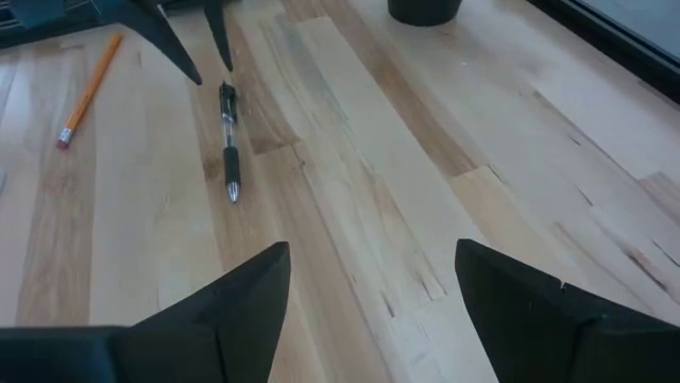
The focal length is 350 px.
The left/right gap between the gripper fingers and the orange pencil measures 26.9cm to the left.
The up/down offset of the orange pencil from the tool axis, in the gripper frame, is 3.4cm up.
Only counting the approach direction, the orange pencil is forward of the fingertip plane by 26.8cm.
